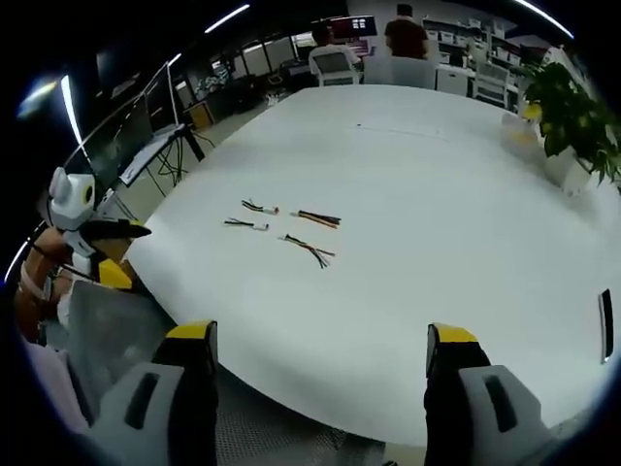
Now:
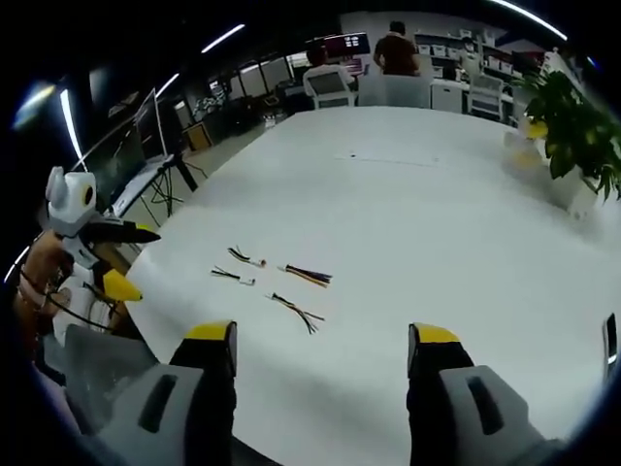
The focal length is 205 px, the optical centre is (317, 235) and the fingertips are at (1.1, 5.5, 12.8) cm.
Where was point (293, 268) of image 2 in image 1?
[305, 213]
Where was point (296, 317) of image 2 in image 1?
[308, 254]
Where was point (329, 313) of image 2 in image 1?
[339, 250]
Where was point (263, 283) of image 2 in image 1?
[276, 228]
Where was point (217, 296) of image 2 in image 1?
[231, 243]
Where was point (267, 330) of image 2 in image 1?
[280, 268]
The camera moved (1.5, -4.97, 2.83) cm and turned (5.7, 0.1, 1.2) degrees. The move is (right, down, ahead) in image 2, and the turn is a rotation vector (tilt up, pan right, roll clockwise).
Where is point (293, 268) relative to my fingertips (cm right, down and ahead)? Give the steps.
Same point in image 1: (305, 213)
Lens distortion: small
With the camera's turn undone = (305, 213) rotated by (-5.7, -0.1, -1.2) degrees = (304, 234)
Shift in y = 234 - 268 = -34 px
Pixels from centre = 234 - 235 = -1 px
Depth = (focal length * move down - pixels from centre * move ahead) / shift = (205 * (-4.97) - (-1) * 2.83) / (-34) = (-1018.85 - (-2.83)) / (-34) = -1016.02 / (-34) = 29.9 cm
Right of the camera = (x - centre x) * depth / focal length = (293 - 317) * 29.9 / 205 = -3.5 cm
Down from the camera = (y - centre y) * depth / focal length = (268 - 235) * 29.9 / 205 = 4.8 cm
From the fingertips = (right, down, depth) - fingertips = (-3.5, 4.8, 29.9) - (1.1, 5.5, 12.8) = (-4.6, -0.7, 17.1) cm
Between the fingers? no
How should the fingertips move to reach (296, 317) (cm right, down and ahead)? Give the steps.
Same point in image 1: (308, 254)
Lens distortion: too large to triangulate
Estimated depth: about 24.0 cm
Right of the camera: about -2.6 cm
Down from the camera: about 10.3 cm
From the fingertips = (right, down, depth) - fingertips = (-2.6, 10.3, 24.0) - (1.1, 5.5, 12.8) = (-3.7, 4.8, 11.2) cm
Between the fingers? no
